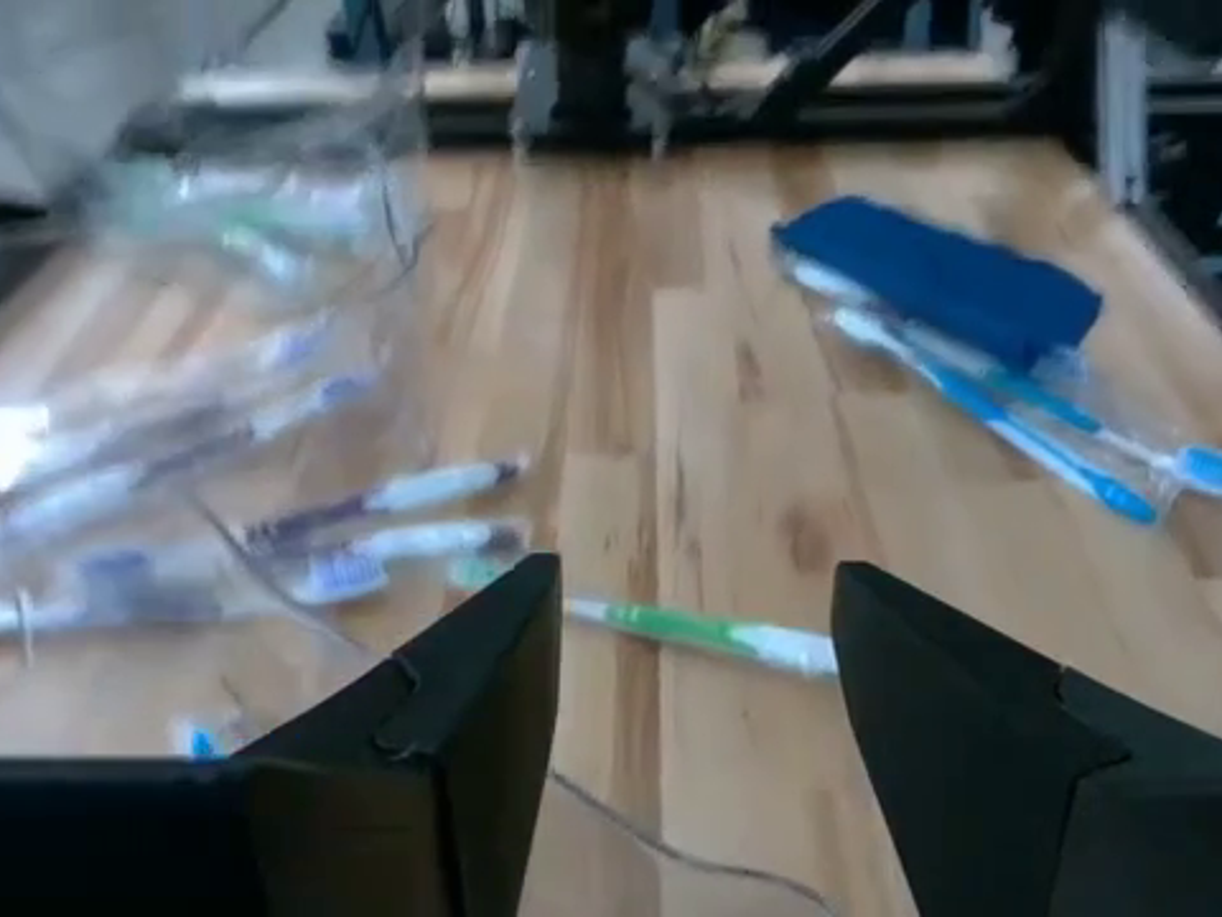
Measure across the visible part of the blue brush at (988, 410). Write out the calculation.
Physical span ≈ 18.9 cm
Edges: (836, 310), (1155, 521)
Apparent span = sqrt((1155 - 836)^2 + (521 - 310)^2) = 382 px
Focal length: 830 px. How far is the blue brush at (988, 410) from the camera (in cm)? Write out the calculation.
Distance = focal length * physical span / apparent span = 830 * 18.9 / 382 = 41.1 cm
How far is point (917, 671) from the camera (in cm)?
8.0
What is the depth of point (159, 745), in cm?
30.1
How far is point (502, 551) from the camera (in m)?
0.36
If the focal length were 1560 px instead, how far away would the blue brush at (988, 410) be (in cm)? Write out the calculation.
Distance = focal length * physical span / apparent span = 1560 * 18.9 / 382 = 77.2 cm
